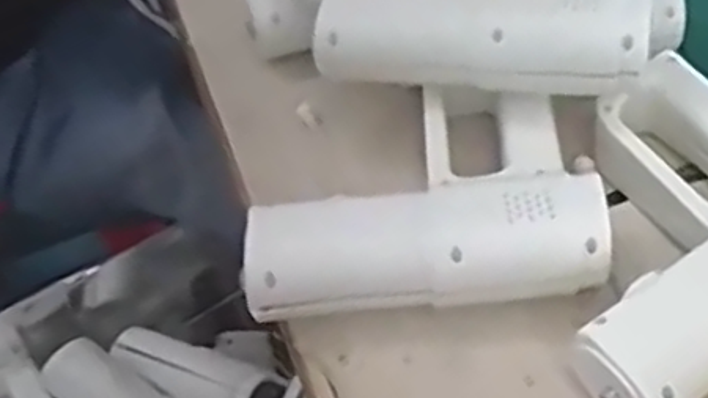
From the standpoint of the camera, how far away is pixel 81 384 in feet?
3.160

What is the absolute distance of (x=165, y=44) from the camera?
979 millimetres

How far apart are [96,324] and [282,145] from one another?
21.42 inches

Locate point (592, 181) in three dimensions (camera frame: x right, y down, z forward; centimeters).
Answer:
(14.1, -1.0, 54.1)

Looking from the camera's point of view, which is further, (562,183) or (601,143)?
(601,143)

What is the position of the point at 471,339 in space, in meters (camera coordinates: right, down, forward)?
(0.068, 0.081, 0.539)

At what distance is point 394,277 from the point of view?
52.4cm

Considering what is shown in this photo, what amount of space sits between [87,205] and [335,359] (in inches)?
20.52

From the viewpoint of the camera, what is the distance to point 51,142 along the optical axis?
2.894 feet

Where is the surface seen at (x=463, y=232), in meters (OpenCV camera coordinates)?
(0.062, 0.018, 0.519)

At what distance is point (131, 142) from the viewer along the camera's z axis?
91.1 cm

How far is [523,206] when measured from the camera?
0.522m

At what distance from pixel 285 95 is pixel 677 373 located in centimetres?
34.9

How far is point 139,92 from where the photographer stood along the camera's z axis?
2.983 feet

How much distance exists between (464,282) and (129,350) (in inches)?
22.82

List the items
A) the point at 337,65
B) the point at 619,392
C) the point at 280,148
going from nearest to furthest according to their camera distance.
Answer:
the point at 619,392 → the point at 337,65 → the point at 280,148

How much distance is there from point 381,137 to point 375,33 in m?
0.090

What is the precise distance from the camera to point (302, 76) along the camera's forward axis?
2.312 ft

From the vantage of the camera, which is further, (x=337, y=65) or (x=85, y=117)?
(x=85, y=117)

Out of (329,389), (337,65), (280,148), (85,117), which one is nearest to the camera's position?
(329,389)

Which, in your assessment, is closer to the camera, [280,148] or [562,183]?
[562,183]

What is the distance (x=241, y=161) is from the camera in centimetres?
65.4

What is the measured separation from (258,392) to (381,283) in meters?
0.416
